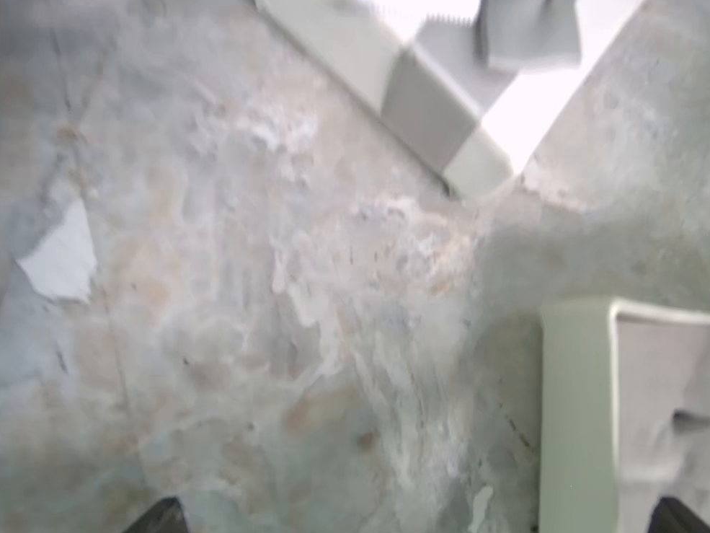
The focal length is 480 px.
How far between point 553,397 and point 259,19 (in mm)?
116

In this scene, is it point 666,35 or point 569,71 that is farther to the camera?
point 666,35

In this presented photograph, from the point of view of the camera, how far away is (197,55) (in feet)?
0.410

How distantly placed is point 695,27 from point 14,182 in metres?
0.193

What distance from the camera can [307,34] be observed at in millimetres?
111

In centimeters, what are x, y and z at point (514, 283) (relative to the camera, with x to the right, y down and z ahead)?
(4.3, 0.4, 12.7)

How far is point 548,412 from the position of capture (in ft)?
0.388

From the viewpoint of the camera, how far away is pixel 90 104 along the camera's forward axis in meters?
0.122

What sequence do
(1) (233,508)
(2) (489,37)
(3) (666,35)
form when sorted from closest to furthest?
1. (2) (489,37)
2. (1) (233,508)
3. (3) (666,35)

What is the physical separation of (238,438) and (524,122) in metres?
0.091

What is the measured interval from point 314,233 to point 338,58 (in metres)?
0.040

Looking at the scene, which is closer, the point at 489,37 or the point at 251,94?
the point at 489,37

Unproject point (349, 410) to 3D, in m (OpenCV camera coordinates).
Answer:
(0.000, 0.032, 0.121)

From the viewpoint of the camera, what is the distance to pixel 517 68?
0.088 meters

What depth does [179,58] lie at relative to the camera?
12.5cm

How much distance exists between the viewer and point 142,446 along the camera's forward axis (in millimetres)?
117

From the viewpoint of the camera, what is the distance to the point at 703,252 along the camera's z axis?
0.132 meters

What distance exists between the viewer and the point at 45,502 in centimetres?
11.5

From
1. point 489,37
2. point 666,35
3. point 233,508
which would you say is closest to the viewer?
point 489,37

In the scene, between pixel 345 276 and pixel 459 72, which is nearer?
pixel 459 72

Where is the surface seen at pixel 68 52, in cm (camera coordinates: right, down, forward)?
(-6.7, -4.8, 12.3)

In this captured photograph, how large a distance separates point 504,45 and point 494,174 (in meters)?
0.024

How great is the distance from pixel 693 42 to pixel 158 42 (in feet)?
0.514
